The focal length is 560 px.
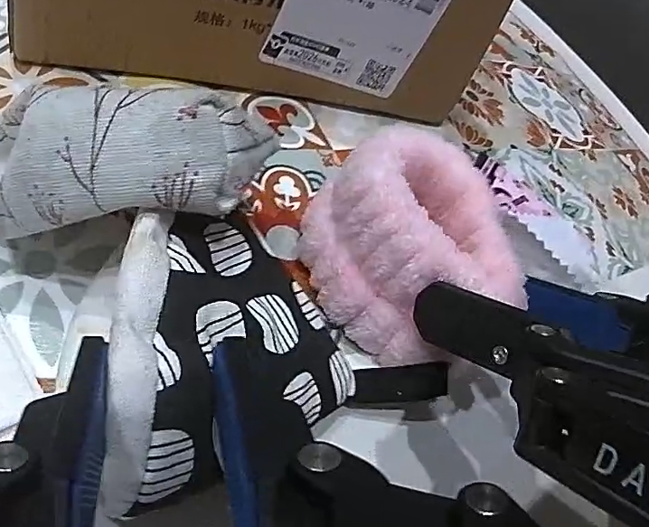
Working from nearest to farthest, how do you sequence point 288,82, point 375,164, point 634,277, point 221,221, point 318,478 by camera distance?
point 318,478
point 221,221
point 375,164
point 288,82
point 634,277

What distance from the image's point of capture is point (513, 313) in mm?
138

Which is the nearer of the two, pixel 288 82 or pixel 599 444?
pixel 599 444

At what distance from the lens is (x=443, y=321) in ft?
0.506

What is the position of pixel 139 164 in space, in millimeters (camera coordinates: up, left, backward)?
(23, 42, -121)

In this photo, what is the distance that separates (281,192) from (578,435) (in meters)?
0.159

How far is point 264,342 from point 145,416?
4.3cm

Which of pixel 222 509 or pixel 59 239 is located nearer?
pixel 222 509

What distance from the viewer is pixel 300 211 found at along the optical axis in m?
0.225

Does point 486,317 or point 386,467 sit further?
point 386,467

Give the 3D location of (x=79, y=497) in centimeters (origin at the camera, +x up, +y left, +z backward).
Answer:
(-3.6, 3.4, -7.2)

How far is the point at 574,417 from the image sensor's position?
0.333 ft

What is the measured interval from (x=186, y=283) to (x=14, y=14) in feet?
0.528

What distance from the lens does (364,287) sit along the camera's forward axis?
17.5cm

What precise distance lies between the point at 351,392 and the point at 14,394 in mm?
101

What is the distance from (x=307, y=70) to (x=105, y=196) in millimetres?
159

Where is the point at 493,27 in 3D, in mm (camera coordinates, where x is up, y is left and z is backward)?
(113, -91, -255)

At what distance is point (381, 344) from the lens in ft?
0.581

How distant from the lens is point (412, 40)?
25.1 cm

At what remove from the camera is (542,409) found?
4.12 inches

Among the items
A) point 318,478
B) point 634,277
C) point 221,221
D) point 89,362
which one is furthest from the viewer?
point 634,277

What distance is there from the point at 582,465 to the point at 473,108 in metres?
0.282

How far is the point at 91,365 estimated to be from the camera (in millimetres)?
102
